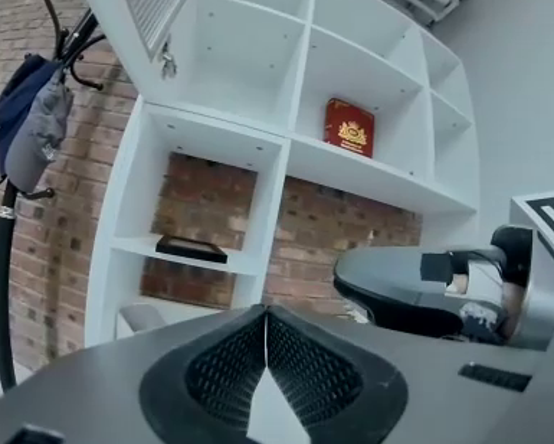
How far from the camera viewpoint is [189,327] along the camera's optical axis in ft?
0.28

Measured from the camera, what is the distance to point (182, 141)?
1.548ft

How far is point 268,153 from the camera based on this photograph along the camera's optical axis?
0.46 m

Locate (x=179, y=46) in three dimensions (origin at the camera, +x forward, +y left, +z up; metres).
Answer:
(0.370, 0.216, 0.391)

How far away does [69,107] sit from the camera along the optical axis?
0.36 m

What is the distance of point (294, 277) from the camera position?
754 millimetres

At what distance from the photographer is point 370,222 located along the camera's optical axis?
0.85 m

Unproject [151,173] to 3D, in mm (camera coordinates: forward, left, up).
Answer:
(456, 294, 111)

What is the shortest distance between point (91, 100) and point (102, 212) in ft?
1.94

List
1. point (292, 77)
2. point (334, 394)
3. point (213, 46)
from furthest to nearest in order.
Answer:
point (213, 46), point (292, 77), point (334, 394)

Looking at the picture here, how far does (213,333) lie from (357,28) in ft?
3.41

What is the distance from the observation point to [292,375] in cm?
9.1

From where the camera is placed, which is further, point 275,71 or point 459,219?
point 459,219

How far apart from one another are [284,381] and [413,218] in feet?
3.42

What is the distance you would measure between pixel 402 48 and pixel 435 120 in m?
0.31

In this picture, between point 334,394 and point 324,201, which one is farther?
point 324,201

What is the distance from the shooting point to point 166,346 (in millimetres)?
69

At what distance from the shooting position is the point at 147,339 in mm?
71

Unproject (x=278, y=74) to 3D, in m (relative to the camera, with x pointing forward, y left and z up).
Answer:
(0.630, -0.010, 0.490)

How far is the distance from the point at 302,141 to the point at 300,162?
4.80 inches

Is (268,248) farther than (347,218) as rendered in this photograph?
No

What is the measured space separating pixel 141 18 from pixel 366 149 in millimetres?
719

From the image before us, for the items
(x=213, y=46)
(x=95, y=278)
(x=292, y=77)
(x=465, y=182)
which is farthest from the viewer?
(x=465, y=182)
